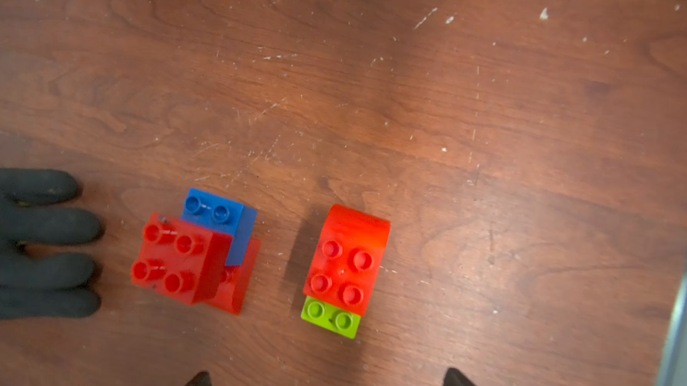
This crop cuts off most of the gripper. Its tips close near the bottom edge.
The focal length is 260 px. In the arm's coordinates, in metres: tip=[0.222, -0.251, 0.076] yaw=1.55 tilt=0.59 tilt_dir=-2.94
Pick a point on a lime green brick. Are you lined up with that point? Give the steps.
Lime green brick: at (321, 313)
Where the gripper would land: (343, 337)
Offset right in the image: about -0.011 m
Offset up in the image: about 0.012 m
Image right, in the arm's axes = (cos(yaw), sin(yaw)) = (cos(1.55), sin(1.55)) = (0.021, 1.000)
Image up, in the arm's axes = (-sin(yaw), cos(yaw)) = (-1.000, 0.021)
Move = offset right * image right + offset up * image up = -0.011 * (0.021, 1.000) + 0.012 * (-1.000, 0.021) = (-0.012, -0.011) m
New position = tip + move = (0.222, -0.251) + (-0.012, -0.011) = (0.210, -0.262) m
Length of the move = sqrt((-0.012)^2 + (-0.011)^2) = 0.016 m
Lined up (within 0.02 m)? 0.016 < 0.02, so yes
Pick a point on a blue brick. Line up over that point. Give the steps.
Blue brick: at (211, 212)
Where the gripper would land: (343, 337)
Offset right in the image: about -0.065 m
Offset up in the image: about 0.063 m
Image right, in the arm's axes = (cos(yaw), sin(yaw)) = (cos(1.55), sin(1.55)) = (0.021, 1.000)
Image up, in the arm's axes = (-sin(yaw), cos(yaw)) = (-1.000, 0.021)
Move = offset right * image right + offset up * image up = -0.065 * (0.021, 1.000) + 0.063 * (-1.000, 0.021) = (-0.064, -0.064) m
New position = tip + move = (0.222, -0.251) + (-0.064, -0.064) = (0.158, -0.315) m
Length of the move = sqrt((-0.064)^2 + (-0.064)^2) = 0.091 m
Lined up to begin with (within 0.02 m)? 0.091 >= 0.02, so no
